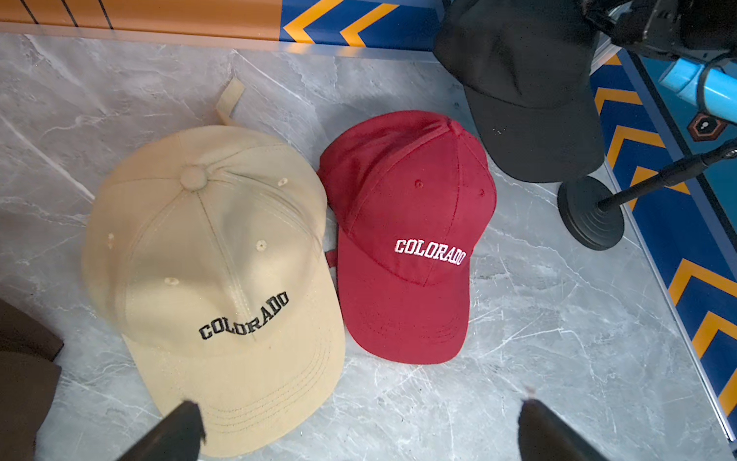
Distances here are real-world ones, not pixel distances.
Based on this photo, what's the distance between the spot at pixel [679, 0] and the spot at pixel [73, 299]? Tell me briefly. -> Approximately 52.7 cm.
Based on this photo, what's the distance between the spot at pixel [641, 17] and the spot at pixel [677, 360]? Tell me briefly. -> Approximately 47.9 cm.
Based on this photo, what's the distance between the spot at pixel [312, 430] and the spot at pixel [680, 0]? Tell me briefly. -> Approximately 43.6 cm.
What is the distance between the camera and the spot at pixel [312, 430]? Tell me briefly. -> The depth is 31.4 cm.
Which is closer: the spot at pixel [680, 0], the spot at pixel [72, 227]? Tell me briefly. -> The spot at pixel [680, 0].
